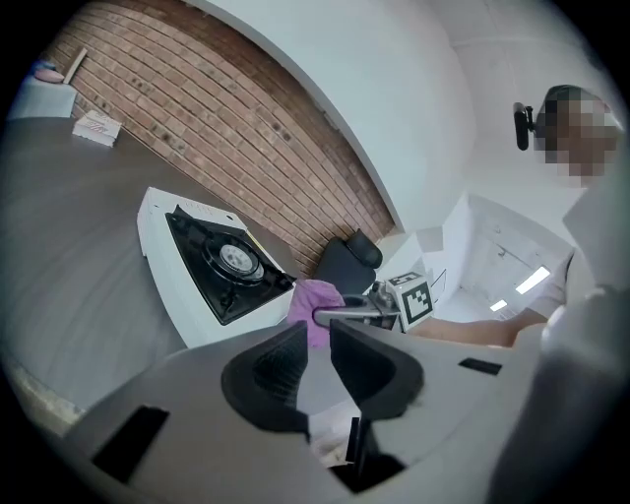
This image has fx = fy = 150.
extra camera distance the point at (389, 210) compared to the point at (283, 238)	142 mm
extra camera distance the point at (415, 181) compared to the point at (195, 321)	768 mm
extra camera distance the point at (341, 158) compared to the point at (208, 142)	286 mm
